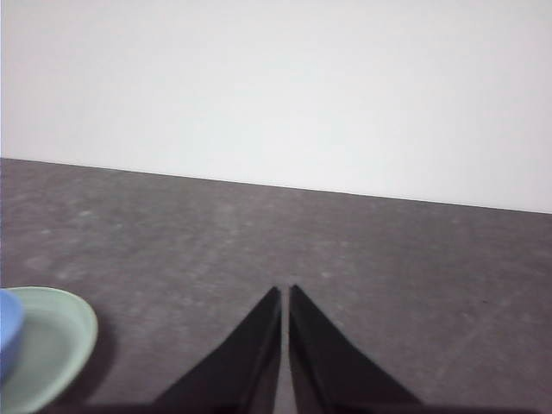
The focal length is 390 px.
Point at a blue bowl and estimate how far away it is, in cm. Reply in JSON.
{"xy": [12, 314], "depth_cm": 35.6}
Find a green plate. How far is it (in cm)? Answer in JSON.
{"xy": [60, 328], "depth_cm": 39.9}
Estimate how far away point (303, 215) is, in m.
0.666
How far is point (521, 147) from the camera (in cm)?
66.4
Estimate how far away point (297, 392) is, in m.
0.104
